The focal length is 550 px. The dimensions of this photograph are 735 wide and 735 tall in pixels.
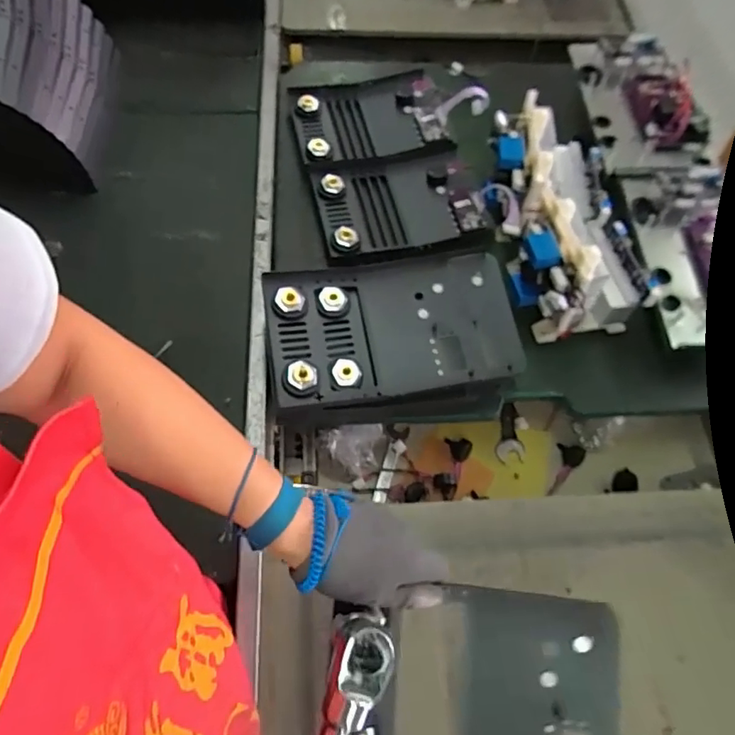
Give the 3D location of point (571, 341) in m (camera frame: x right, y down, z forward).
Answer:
(0.240, -0.031, 0.644)

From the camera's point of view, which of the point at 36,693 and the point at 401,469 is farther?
the point at 401,469

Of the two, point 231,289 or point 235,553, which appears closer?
point 235,553

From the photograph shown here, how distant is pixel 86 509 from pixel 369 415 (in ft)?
1.170

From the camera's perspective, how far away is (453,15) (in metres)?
0.886

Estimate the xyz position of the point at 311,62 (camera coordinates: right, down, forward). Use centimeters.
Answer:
(-8.7, -47.3, 84.9)

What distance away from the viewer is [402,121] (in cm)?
78.3

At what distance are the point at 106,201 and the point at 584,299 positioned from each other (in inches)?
24.75

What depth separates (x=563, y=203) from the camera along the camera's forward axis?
564 mm

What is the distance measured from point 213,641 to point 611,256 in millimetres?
571

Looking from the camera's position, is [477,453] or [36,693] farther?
[477,453]

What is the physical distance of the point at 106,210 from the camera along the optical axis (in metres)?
0.737

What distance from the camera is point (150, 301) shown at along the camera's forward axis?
27.02 inches

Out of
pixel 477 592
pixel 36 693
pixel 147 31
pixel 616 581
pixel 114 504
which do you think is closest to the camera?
pixel 36 693

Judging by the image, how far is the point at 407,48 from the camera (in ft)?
2.926

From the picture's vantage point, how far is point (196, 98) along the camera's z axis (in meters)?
0.798

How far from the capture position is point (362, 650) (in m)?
0.347

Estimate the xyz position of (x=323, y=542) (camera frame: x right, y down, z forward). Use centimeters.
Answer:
(-3.2, 12.4, 38.8)

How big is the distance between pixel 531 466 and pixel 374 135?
510mm

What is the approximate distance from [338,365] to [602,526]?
319 millimetres

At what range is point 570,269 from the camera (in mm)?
555

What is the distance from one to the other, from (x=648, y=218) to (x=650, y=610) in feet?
1.454

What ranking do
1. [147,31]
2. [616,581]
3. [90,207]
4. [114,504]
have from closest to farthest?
[114,504] < [616,581] < [90,207] < [147,31]
